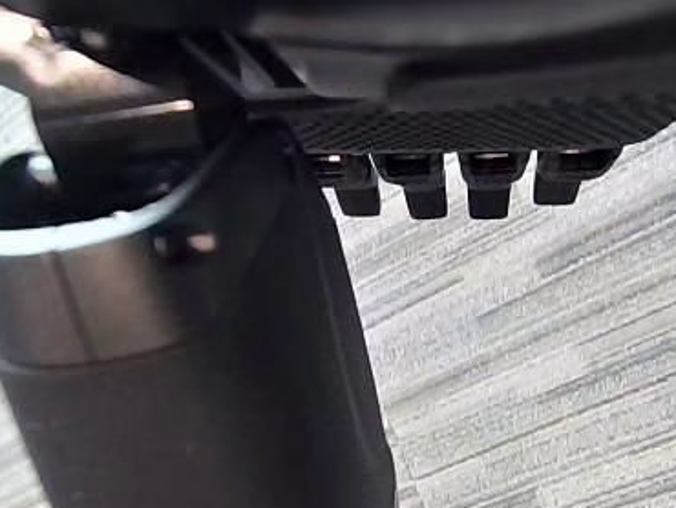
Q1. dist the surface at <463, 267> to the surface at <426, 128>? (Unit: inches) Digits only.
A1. 22.0

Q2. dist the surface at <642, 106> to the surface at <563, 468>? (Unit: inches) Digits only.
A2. 22.1

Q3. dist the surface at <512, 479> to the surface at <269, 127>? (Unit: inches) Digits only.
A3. 22.8

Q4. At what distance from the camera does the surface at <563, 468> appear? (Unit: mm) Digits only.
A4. 525

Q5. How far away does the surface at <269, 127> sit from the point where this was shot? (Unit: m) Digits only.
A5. 0.060

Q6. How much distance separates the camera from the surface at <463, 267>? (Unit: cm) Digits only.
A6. 60.8

